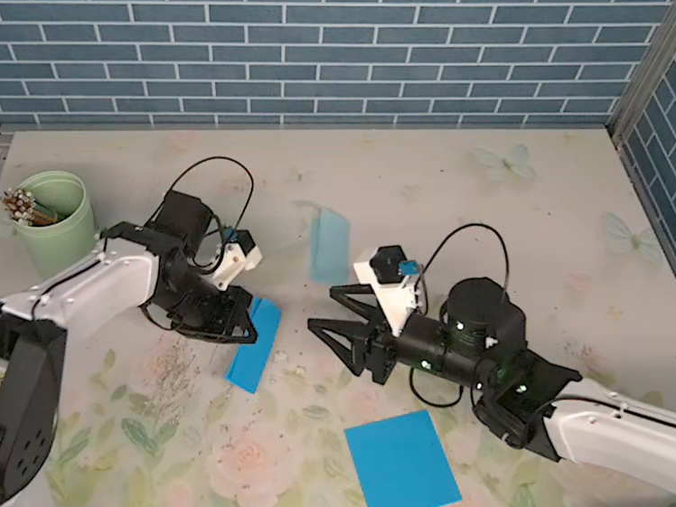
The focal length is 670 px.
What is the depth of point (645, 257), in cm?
106.8
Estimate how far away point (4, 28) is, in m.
1.11
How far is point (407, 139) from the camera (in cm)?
123.6
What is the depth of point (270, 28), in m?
1.11
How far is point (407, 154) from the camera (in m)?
1.23
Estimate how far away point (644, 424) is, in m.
0.54
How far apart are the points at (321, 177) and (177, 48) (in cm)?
33.0
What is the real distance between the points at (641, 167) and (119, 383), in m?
0.99
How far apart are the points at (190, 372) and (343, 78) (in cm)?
57.3
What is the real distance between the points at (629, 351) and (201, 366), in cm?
61.7
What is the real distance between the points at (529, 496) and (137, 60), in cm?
88.3
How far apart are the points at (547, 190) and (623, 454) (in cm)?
66.0
